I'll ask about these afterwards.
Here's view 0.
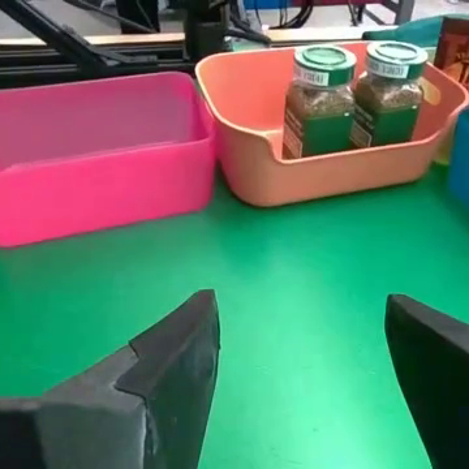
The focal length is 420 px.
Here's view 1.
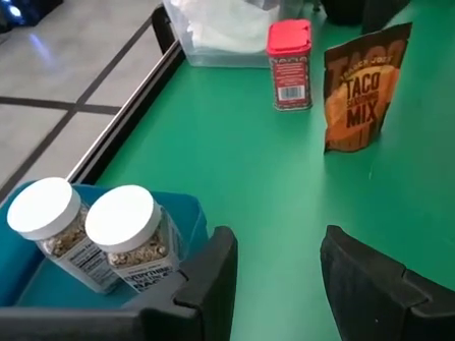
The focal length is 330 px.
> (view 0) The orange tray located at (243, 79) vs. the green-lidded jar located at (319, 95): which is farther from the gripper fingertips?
orange tray
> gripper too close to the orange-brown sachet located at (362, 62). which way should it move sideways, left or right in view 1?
left
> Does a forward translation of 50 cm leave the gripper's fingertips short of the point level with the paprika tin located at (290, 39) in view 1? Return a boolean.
False
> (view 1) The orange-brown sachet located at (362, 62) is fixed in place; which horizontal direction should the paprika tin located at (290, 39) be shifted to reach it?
right
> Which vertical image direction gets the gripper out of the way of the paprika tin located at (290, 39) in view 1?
down
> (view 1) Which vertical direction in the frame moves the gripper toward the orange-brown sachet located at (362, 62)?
up
